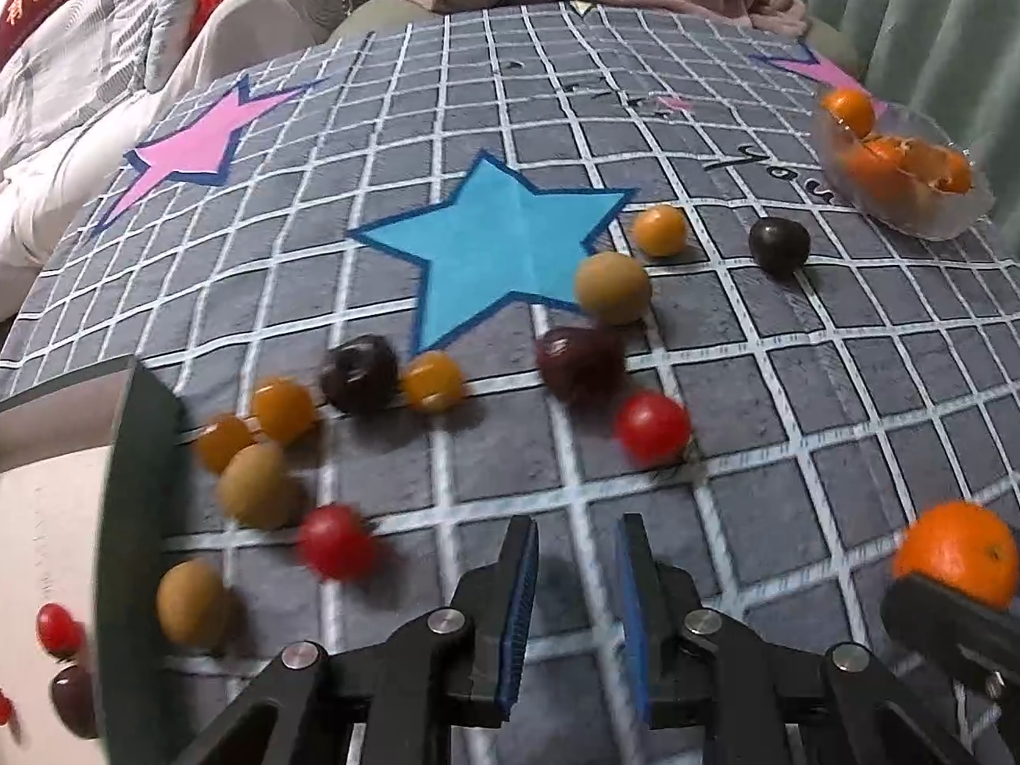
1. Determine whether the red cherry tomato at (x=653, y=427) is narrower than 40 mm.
yes
